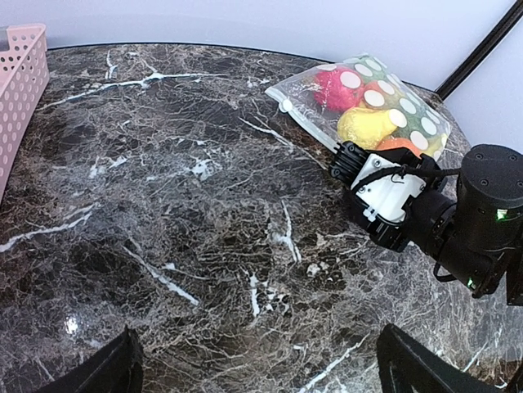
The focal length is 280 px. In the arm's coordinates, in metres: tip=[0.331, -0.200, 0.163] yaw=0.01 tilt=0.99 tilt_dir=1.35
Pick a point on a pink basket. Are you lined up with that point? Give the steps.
Pink basket: at (24, 74)
Where the gripper would land if lowered vertically: (203, 345)
Error right in the image ≈ -0.237 m
Error up in the image ≈ 0.225 m
Image right, in the arm's axes = (cos(yaw), sin(yaw)) = (cos(0.01), sin(0.01)) = (1.000, 0.010)
Image up, in the arm's axes = (-sin(yaw), cos(yaw)) = (-0.010, 1.000)
Move = error right × image right + error up × image up = -0.237 × (1.000, 0.010) + 0.225 × (-0.010, 1.000) = (-0.239, 0.223) m
Goal = tip + move = (0.331, -0.200) + (-0.239, 0.223) = (0.092, 0.023) m
Length of the move = √((-0.239)² + 0.223²) = 0.327 m
Lined up (within 0.02 m)? 0.327 ≥ 0.02, so no
